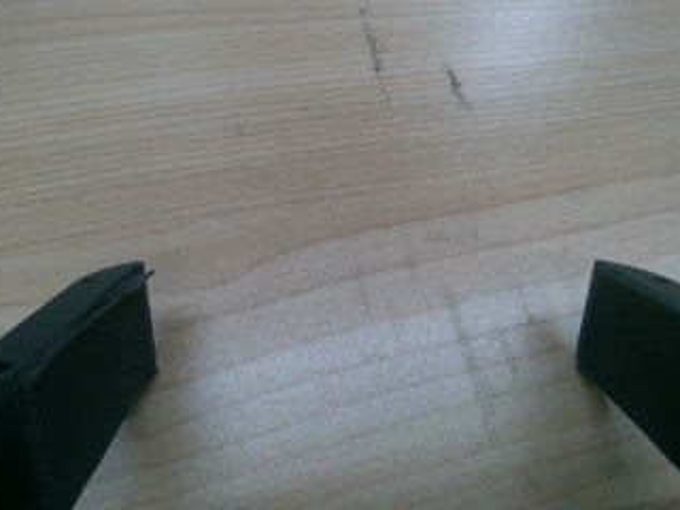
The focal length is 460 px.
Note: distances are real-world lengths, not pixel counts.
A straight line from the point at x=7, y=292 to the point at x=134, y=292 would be 5.0 cm long.
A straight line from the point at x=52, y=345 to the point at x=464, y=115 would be 11.6 cm long.
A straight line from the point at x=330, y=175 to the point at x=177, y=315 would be 5.2 cm long.
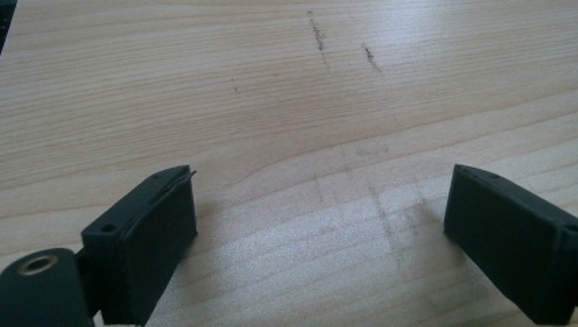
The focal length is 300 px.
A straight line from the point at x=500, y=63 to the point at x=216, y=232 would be 14.4 cm long.
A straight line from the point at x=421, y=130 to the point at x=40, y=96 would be 16.2 cm long.
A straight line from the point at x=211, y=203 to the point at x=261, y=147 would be 2.8 cm long.
